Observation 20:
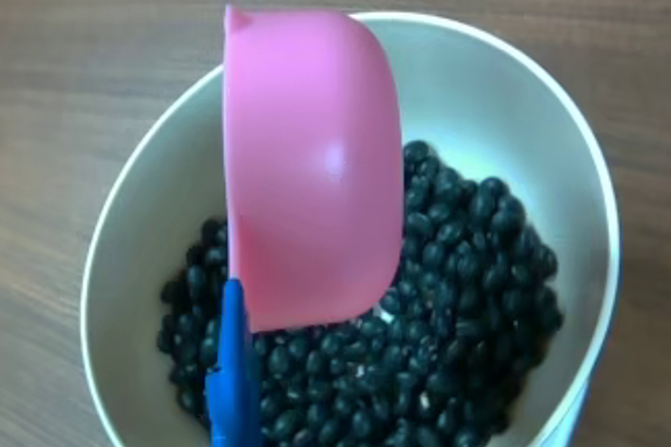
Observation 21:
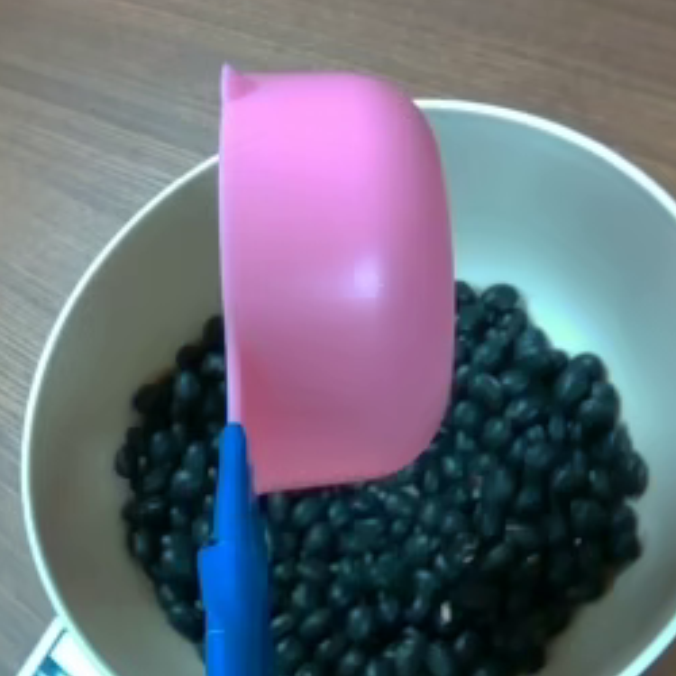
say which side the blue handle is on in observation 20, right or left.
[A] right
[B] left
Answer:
B
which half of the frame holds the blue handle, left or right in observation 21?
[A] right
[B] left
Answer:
B
